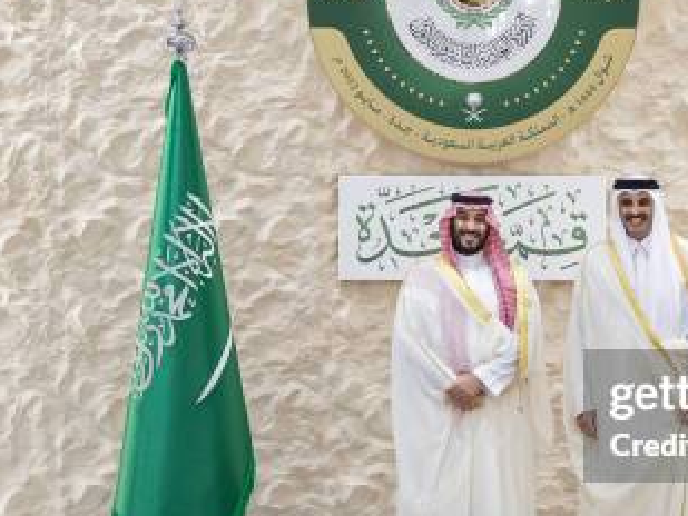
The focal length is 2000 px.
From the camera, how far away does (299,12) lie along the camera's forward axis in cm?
632

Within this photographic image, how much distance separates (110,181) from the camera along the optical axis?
6346mm

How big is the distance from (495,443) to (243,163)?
1.30 m

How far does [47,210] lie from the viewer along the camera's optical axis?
20.8ft

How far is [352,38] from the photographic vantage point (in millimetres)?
6288

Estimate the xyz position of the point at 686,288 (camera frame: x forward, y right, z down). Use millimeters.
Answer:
(5730, 990, 87)

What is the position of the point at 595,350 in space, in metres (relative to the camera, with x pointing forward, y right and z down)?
(5.71, 0.72, 0.27)

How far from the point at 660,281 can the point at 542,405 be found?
1.62 ft

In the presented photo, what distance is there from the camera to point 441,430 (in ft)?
18.5

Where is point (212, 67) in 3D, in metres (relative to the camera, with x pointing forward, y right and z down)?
(6.33, -0.41, -0.60)

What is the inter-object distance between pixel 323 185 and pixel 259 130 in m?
0.27

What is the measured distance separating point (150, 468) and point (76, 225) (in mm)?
927

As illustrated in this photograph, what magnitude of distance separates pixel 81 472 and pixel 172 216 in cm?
95

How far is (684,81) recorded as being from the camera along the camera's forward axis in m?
6.22

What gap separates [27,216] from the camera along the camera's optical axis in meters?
6.35

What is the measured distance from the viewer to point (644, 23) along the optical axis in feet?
20.4

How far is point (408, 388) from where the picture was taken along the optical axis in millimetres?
5688

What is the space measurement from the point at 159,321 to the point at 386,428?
2.80 feet
